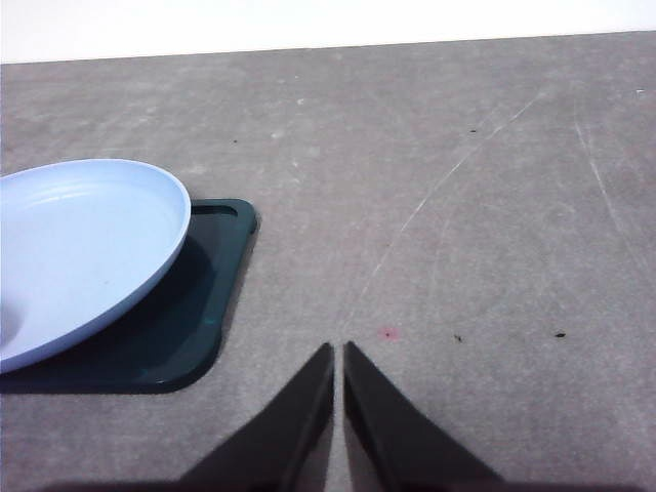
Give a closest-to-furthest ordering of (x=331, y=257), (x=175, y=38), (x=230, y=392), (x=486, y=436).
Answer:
(x=486, y=436) → (x=230, y=392) → (x=331, y=257) → (x=175, y=38)

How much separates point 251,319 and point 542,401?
15.6 cm

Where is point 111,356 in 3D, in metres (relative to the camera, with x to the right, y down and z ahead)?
(-0.119, 0.059, 0.246)

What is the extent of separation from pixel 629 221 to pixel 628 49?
39.5 cm

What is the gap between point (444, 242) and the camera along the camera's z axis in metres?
0.311

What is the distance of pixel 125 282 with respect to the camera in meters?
0.284

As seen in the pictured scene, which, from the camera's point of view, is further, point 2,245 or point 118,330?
point 2,245

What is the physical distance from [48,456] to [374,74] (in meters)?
0.506

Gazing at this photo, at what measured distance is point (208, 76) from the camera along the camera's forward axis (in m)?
0.599

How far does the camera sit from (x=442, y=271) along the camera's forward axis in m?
0.290

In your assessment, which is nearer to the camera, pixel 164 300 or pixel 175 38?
pixel 164 300

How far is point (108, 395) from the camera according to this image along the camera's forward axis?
0.233 meters

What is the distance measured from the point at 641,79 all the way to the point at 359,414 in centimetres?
57.7

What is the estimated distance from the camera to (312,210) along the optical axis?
13.74 inches

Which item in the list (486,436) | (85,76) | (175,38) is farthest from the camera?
(175,38)

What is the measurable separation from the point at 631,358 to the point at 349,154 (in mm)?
266

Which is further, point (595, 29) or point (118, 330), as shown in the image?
point (595, 29)

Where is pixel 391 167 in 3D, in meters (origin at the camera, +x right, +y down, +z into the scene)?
(0.046, -0.066, 0.392)

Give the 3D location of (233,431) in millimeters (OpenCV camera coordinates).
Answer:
(-48, 86, 214)

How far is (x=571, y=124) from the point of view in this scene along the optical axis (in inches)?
17.06

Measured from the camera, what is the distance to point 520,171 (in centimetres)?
37.4

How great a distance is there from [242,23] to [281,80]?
151mm

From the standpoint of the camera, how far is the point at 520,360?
9.26 inches
